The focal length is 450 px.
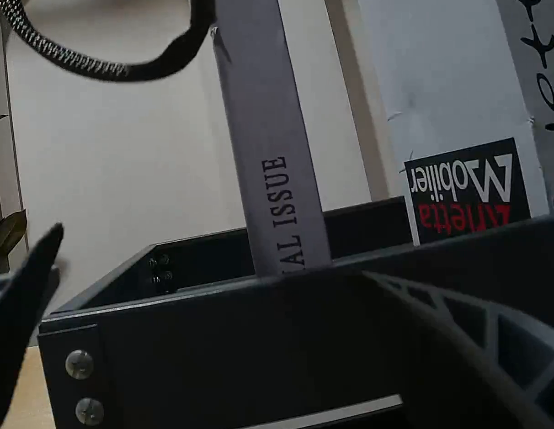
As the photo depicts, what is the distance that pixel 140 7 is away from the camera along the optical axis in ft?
5.49

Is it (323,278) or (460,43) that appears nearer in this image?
(323,278)

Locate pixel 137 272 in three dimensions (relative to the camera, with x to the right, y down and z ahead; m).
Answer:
(-0.116, 0.053, 0.374)

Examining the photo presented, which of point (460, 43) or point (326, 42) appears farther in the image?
point (326, 42)

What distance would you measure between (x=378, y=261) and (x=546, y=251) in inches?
3.07

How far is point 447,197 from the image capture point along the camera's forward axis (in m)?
0.32

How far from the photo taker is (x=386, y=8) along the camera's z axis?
1.118 feet

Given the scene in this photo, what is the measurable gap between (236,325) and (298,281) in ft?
0.10

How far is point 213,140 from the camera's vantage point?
1.73 m

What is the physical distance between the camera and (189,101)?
1.71 m

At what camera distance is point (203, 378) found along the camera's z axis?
18.2 centimetres

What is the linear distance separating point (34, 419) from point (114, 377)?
11.40 inches

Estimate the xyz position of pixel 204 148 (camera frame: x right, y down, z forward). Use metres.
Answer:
(-0.275, -0.247, 1.723)

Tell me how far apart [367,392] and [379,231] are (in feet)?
1.22

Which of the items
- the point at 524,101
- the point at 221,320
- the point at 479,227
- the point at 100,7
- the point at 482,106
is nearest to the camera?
the point at 221,320

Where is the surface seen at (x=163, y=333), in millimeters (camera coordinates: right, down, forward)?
(-44, 49, 179)

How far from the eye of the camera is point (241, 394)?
18.4 centimetres

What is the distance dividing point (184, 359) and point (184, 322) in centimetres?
1.5

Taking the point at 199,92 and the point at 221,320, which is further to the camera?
the point at 199,92

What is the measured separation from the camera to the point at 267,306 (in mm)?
184

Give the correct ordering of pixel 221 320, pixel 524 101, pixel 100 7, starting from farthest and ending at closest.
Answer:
pixel 100 7
pixel 524 101
pixel 221 320

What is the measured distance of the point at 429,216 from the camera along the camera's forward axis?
0.35m

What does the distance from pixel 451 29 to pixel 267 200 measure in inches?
6.15
